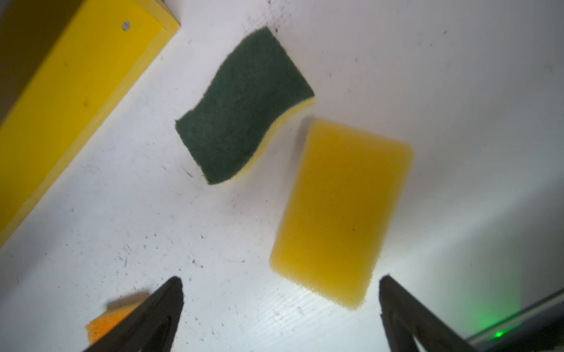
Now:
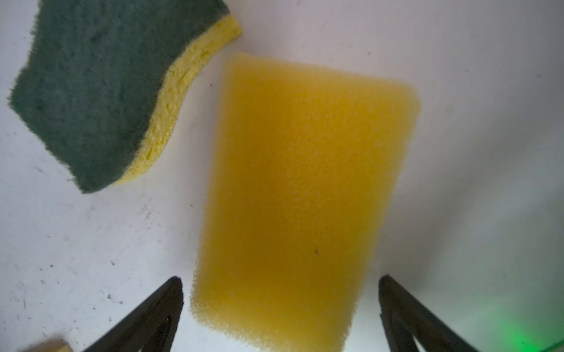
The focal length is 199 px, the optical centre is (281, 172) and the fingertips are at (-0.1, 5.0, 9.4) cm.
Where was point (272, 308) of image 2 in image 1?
[322, 266]
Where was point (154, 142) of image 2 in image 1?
[254, 159]
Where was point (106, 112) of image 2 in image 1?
[235, 139]
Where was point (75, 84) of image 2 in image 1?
[220, 122]
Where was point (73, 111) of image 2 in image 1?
[214, 136]
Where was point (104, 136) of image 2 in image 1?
[231, 152]
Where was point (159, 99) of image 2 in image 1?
[265, 135]
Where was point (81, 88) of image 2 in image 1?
[223, 125]
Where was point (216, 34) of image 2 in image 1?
[302, 104]
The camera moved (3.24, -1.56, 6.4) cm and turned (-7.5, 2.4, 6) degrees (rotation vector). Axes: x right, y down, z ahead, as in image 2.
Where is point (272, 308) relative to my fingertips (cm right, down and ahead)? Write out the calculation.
In image 1: (322, 266)
Lens distortion: small
Corrected for the turn = (322, 266) rotated by (7.5, -2.4, -6) degrees = (319, 231)
Disparity in y = 231 - 308 = -77 px
Pixels from centre = 231 - 172 = 59 px
Depth = (focal length * move down - pixels from centre * move ahead) / disparity = (199 * (-1.56) - 59 * 6.4) / (-77) = (-310.44 - 377.6) / (-77) = -688.04 / (-77) = 8.9 cm
Right of the camera ≈ -0.4 cm
Down from the camera ≈ 5.8 cm
From the fingertips = (right, down, depth) - fingertips = (-0.4, 5.8, 8.9) - (-0.1, 5.0, 9.4) = (-0.3, 0.8, -0.5) cm
Between the fingers? yes
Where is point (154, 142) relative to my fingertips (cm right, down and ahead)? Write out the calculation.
In image 1: (254, 159)
Lens distortion: small
Corrected for the turn = (254, 159) rotated by (7.5, -2.4, -6) degrees = (242, 136)
Disparity in x = 242 - 154 = 88 px
Pixels from centre = 242 - 281 = -39 px
Depth = (focal length * move right - pixels from centre * move ahead) / disparity = (199 * 3.24 - (-39) * 6.4) / 88 = (644.76 - (-249.6)) / 88 = 894.36 / 88 = 10.2 cm
Right of the camera = (x - centre x) * depth / focal length = (154 - 281) * 10.2 / 199 = -6.5 cm
Down from the camera = (y - centre y) * depth / focal length = (142 - 172) * 10.2 / 199 = -1.5 cm
From the fingertips = (right, down, depth) - fingertips = (-6.5, -1.5, 10.2) - (-0.1, 5.0, 9.4) = (-6.4, -6.5, 0.8) cm
Between the fingers? no
